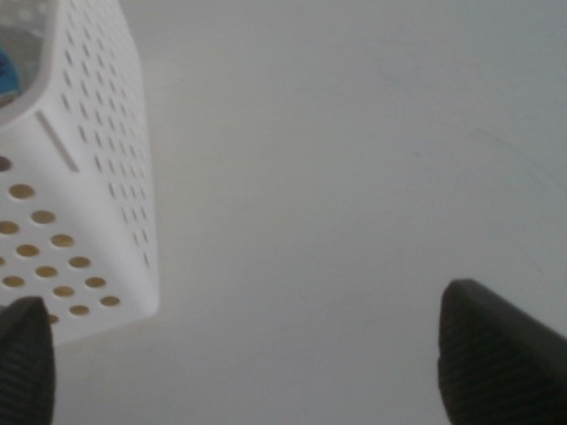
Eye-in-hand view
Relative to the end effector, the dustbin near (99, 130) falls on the left.
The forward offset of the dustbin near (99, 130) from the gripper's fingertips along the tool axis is 16.5 centimetres.
